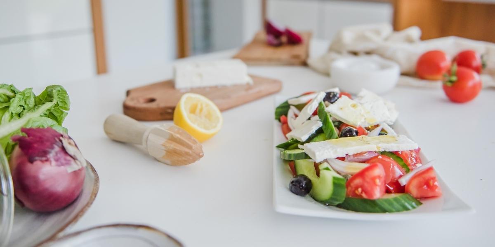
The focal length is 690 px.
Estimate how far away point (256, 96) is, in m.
1.01
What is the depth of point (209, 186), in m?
0.71
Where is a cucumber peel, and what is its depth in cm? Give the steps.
Position in the image: (381, 204)
Edge pixels: (337, 206), (420, 202)
Apparent span = √((420 - 337)² + (206 - 202)²) = 83 px
Real span ≈ 7.5 cm
Distance from the camera = focal length · real span / apparent span = 690 · 7.5 / 83 = 62.3 cm
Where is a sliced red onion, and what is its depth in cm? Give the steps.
Position in the image: (346, 166)
Edge pixels: (328, 163), (368, 165)
Apparent span = √((368 - 328)² + (165 - 163)²) = 40 px
Real span ≈ 3.9 cm
Distance from the camera = focal length · real span / apparent span = 690 · 3.9 / 40 = 67.3 cm
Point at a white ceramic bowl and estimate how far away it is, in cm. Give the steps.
Position in the image: (364, 74)
Edge pixels: (330, 73), (399, 74)
Apparent span = √((399 - 330)² + (74 - 73)²) = 69 px
Real span ≈ 10.3 cm
Distance from the camera = focal length · real span / apparent span = 690 · 10.3 / 69 = 103.0 cm
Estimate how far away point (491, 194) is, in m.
0.70
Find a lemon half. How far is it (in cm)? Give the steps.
Position in the image: (198, 116)
Edge pixels: (178, 101), (218, 131)
Apparent span = √((218 - 178)² + (131 - 101)²) = 50 px
Real span ≈ 6.0 cm
Distance from the camera = focal length · real span / apparent span = 690 · 6.0 / 50 = 82.8 cm
